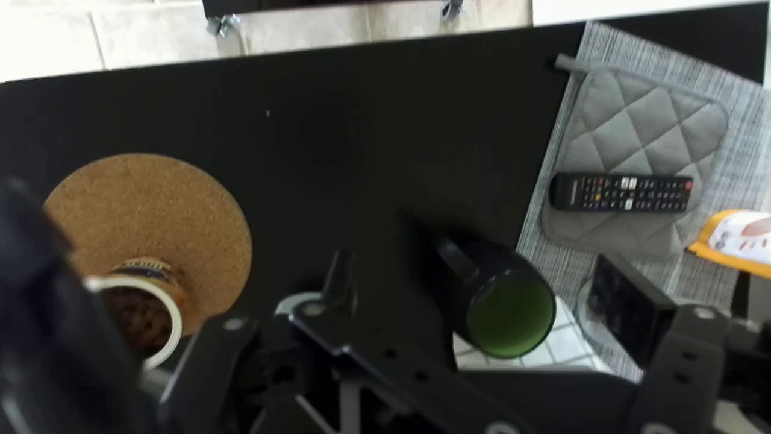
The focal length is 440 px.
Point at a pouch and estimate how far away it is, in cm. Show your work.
Pixel: (744, 240)
Opposite edges: (728, 266), (745, 210)
Size in pixels = sqrt((745 - 728)^2 + (266 - 210)^2) = 59 px
Actual size: about 7.1 cm
Depth = focal length * actual size / size in pixels = 440 * 7.1 / 59 = 52.9 cm
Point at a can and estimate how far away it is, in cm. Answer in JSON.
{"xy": [148, 319], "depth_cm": 39.2}
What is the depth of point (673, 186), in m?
0.510
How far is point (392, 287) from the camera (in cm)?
48.0
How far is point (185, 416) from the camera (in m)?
0.080
